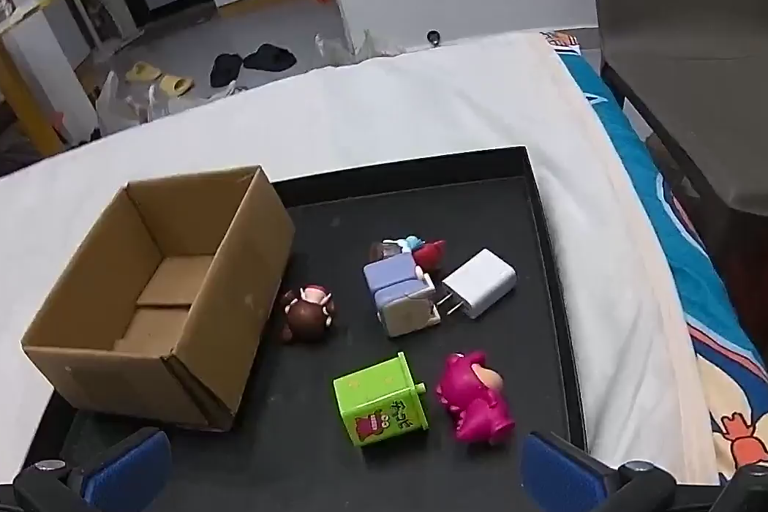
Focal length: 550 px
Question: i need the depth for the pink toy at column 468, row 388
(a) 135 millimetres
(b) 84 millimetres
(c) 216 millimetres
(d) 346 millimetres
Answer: (d)

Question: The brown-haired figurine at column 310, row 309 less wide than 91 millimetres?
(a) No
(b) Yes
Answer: (b)

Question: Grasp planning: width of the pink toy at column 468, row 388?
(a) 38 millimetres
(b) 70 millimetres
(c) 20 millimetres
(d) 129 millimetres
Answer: (a)

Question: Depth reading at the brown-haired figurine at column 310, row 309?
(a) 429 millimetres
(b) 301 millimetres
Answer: (a)

